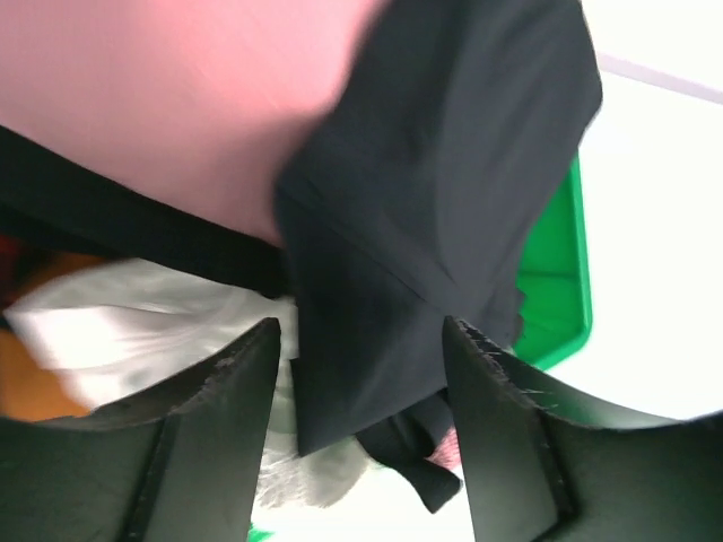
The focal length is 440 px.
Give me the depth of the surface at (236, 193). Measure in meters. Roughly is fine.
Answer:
0.14 m
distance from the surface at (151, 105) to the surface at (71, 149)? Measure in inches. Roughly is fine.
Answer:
1 in
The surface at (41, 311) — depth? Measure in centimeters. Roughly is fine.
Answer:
12 cm
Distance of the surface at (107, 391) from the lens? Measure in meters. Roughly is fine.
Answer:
0.12 m
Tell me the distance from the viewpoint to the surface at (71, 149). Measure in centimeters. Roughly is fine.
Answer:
12 cm
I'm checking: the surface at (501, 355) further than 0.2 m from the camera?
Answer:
no
